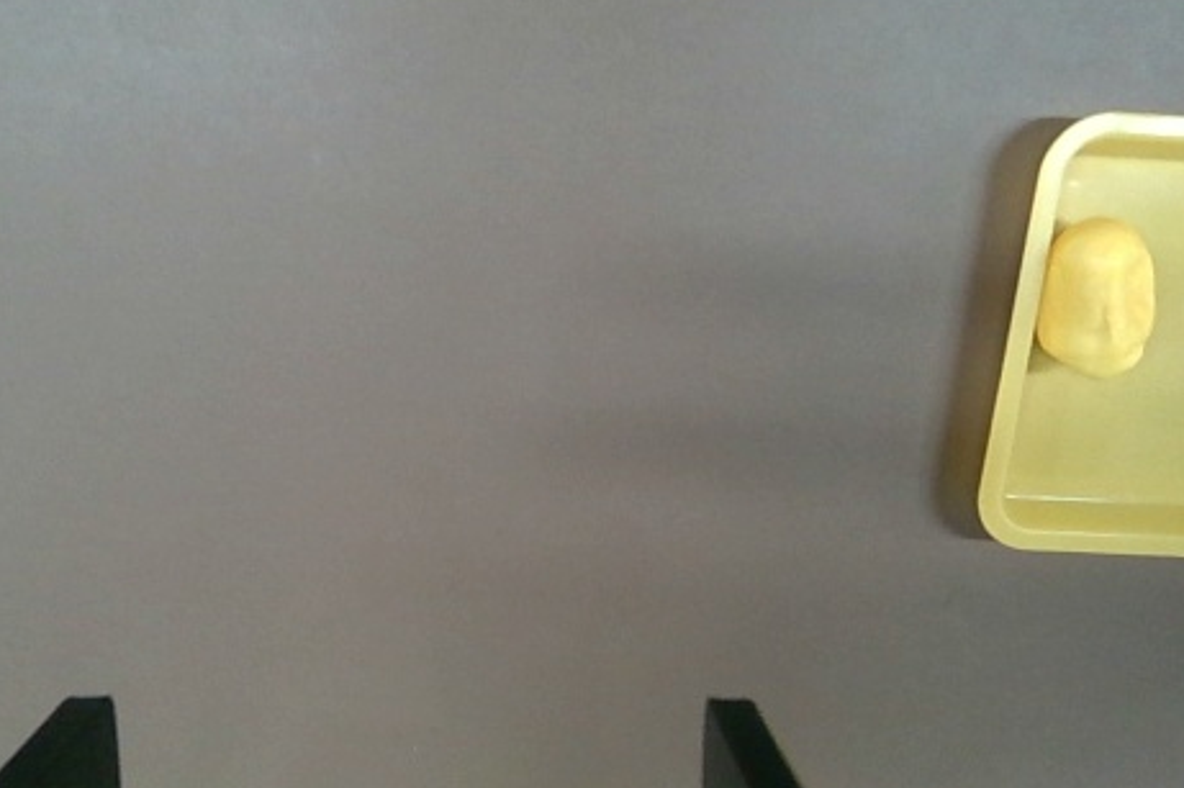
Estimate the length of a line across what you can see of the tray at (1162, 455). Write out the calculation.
Physical span ~ 26.6 cm
Edge pixels: (1132, 554), (1151, 115)
Span in pixels = sqrt((1151 - 1132)**2 + (554 - 115)**2) = 439 px
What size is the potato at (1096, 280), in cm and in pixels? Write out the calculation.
Physical span ~ 9.0 cm
Edge pixels: (1096, 219), (1096, 376)
Span in pixels = 376 - 219 = 157 px
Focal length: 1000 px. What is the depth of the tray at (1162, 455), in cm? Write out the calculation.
Depth = focal length * physical span / span in pixels = 1000 * 26.6 / 439 = 60.6 cm
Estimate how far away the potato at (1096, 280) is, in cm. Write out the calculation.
Depth = focal length * physical span / span in pixels = 1000 * 9.0 / 157 = 57.3 cm
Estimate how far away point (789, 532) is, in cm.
63.4
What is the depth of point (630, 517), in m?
0.634
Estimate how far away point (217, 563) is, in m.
0.646
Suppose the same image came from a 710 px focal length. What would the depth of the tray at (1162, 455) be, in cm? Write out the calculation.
Depth = focal length * physical span / span in pixels = 710 * 26.6 / 439 = 43.0 cm
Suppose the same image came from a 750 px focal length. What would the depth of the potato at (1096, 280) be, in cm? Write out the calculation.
Depth = focal length * physical span / span in pixels = 750 * 9.0 / 157 = 43.0 cm
